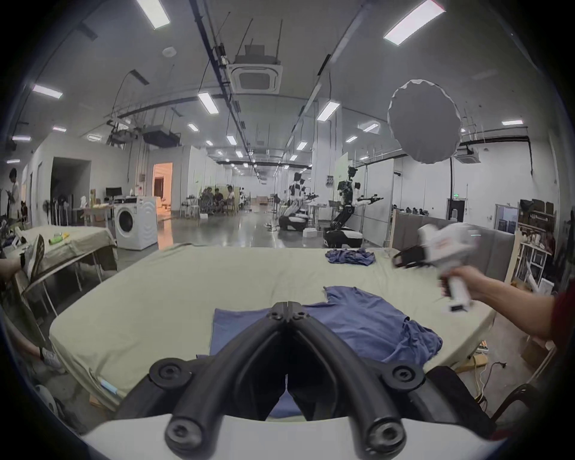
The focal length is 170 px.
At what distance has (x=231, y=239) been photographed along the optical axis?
11.358ft

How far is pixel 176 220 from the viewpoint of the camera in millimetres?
5239

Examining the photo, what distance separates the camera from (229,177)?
305.14 inches

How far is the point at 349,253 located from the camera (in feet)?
3.623

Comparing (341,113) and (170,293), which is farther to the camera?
(341,113)

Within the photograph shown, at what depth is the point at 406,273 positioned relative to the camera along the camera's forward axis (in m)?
0.851

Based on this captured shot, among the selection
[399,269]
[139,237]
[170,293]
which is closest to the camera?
[170,293]

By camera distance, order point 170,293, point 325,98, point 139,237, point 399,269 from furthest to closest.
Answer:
1. point 325,98
2. point 139,237
3. point 399,269
4. point 170,293

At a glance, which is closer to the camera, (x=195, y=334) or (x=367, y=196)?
(x=195, y=334)

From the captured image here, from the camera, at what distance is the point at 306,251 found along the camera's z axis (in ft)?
4.120

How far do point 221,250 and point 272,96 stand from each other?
724.0 centimetres

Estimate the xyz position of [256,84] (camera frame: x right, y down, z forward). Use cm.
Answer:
(-64.0, -304.3, 263.4)

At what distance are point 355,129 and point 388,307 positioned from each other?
360.86 inches

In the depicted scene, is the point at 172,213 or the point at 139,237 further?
the point at 172,213

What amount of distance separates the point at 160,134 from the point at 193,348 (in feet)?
24.113

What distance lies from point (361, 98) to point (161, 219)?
9.082 metres

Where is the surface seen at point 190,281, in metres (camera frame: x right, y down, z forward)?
(-0.427, 0.223, 0.655)

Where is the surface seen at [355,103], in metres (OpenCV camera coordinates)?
(2.890, -5.385, 5.518)

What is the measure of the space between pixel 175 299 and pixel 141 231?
8.002 ft

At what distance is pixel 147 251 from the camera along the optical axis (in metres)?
2.044

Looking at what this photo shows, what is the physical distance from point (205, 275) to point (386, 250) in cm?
141.7

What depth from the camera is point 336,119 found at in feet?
19.442

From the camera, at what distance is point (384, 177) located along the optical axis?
9.466ft
